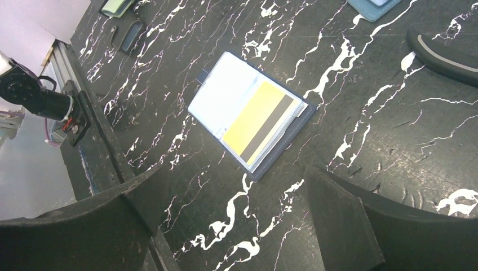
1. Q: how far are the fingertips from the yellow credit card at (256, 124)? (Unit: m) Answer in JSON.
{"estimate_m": 0.133}
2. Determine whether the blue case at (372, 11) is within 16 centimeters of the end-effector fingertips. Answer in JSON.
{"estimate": false}
